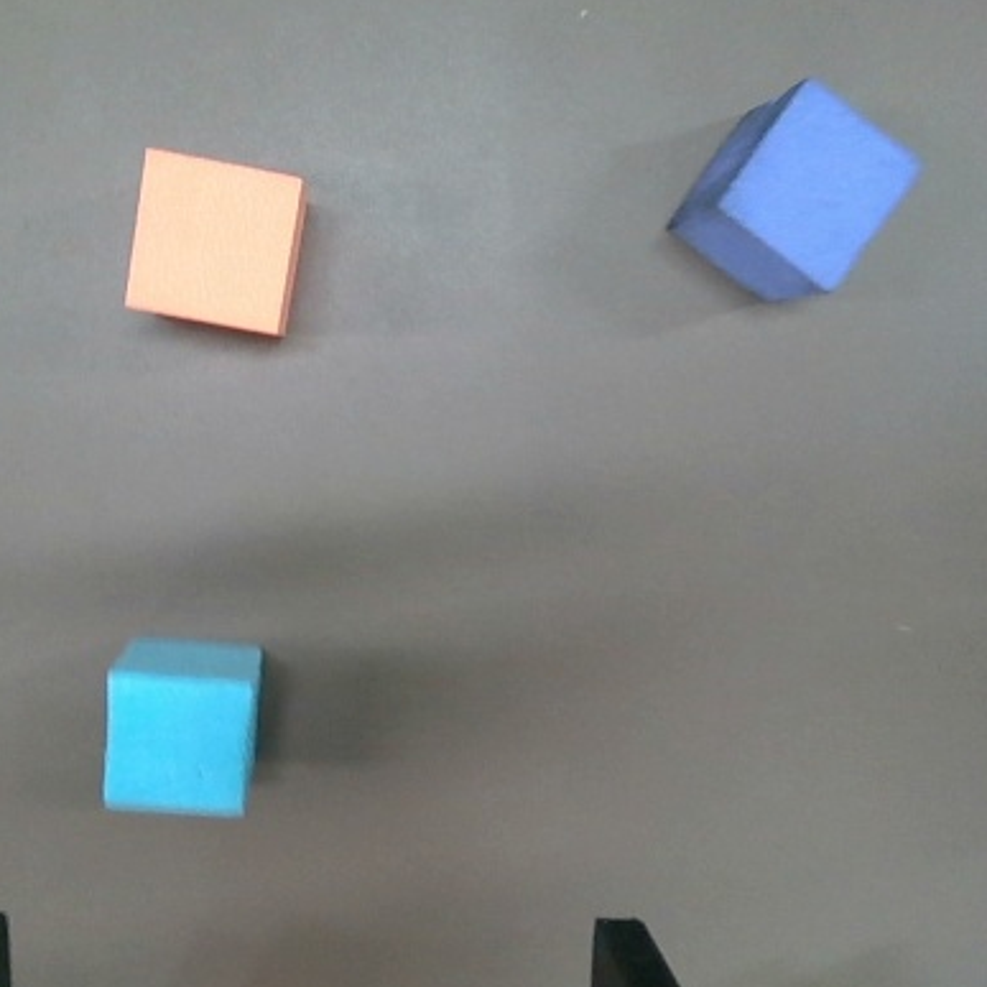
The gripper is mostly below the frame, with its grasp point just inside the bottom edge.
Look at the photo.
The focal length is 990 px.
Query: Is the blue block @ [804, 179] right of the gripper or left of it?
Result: Going by the photo, right.
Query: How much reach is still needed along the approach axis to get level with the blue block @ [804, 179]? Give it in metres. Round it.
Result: Roughly 0.24 m ahead of the tips.
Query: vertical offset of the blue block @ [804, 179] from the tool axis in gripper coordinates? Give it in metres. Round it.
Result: It's 0.19 m up.
